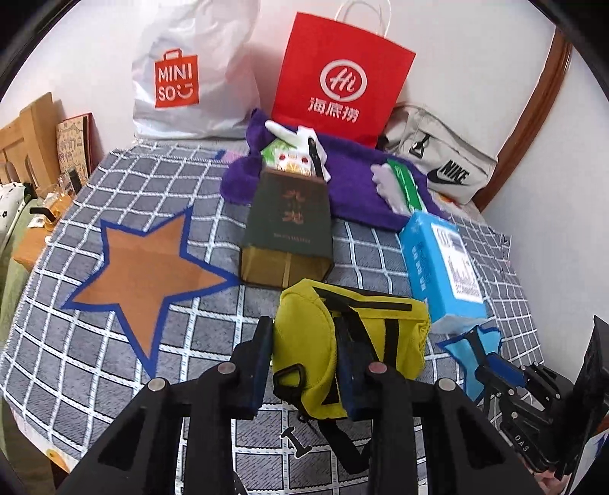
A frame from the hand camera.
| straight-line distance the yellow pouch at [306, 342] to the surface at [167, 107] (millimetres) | 404 |
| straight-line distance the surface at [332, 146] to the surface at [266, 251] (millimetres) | 337 |
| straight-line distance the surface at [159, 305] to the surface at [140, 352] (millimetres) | 49 |
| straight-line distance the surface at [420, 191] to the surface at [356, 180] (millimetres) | 136 |
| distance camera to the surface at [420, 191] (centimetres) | 39.8 |
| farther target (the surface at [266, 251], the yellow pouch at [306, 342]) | surface at [266, 251] |
